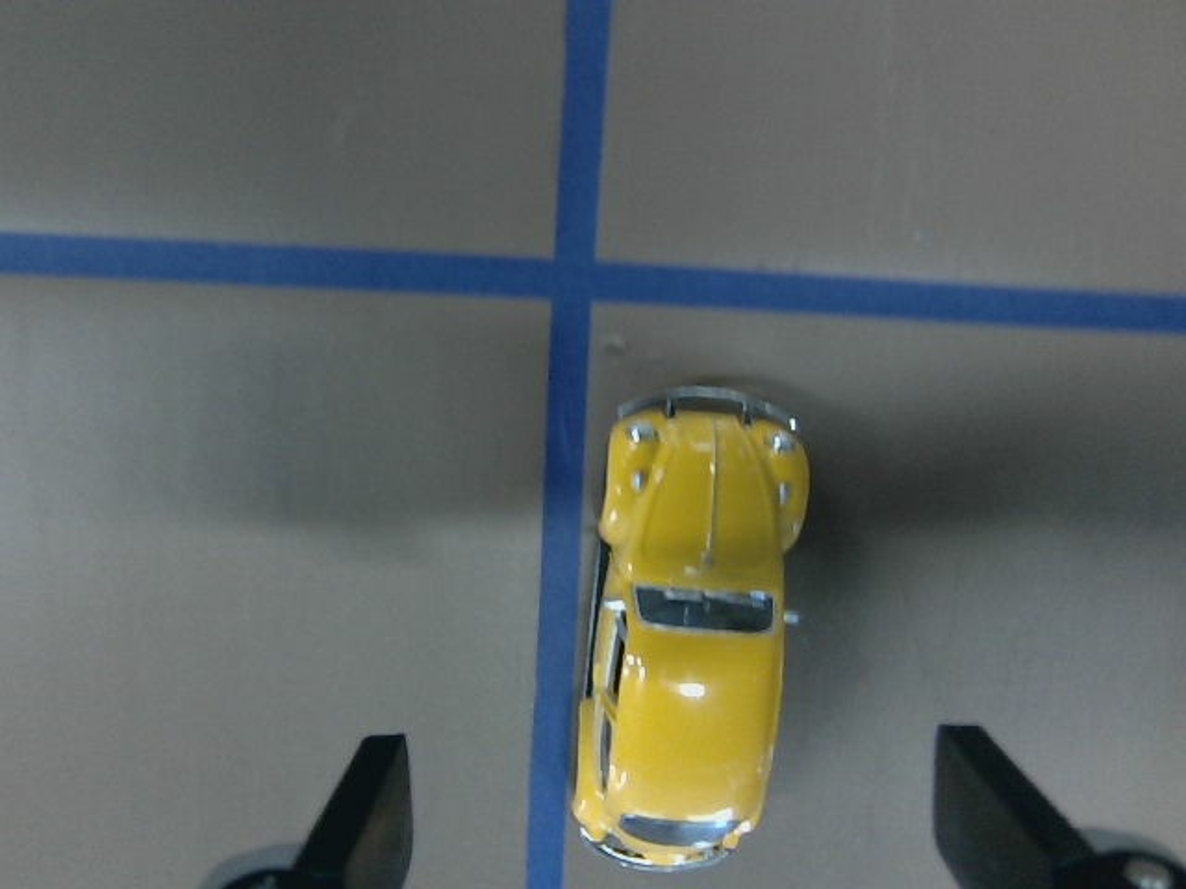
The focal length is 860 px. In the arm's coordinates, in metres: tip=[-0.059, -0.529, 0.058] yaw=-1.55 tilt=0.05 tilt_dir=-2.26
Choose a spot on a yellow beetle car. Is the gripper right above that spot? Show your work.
Yellow beetle car: pixel (706, 473)
Where the gripper would land: (651, 694)
Offset right in the picture ≈ 0.015 m
Offset up in the picture ≈ 0.046 m
Picture right, in the arm's axes = (cos(yaw), sin(yaw)) = (cos(-1.55), sin(-1.55)) = (0.021, -1.000)
Picture up, in the arm's axes = (-sin(yaw), cos(yaw)) = (1.000, 0.021)
Move = offset right · picture right + offset up · picture up = 0.015 · (0.021, -1.000) + 0.046 · (1.000, 0.021) = (0.046, -0.014) m
New position = tip + move = (-0.059, -0.529) + (0.046, -0.014) = (-0.013, -0.543) m
Length of the move = √(0.046² + (-0.014)²) = 0.048 m
Lined up (within 0.02 m)? 0.048 ≥ 0.02, so no
